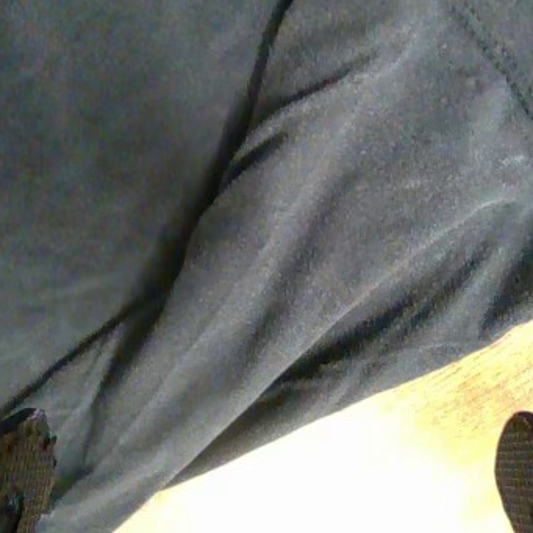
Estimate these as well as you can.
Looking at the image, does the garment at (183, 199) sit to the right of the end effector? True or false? false
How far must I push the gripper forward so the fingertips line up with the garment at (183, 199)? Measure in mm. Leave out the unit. 105
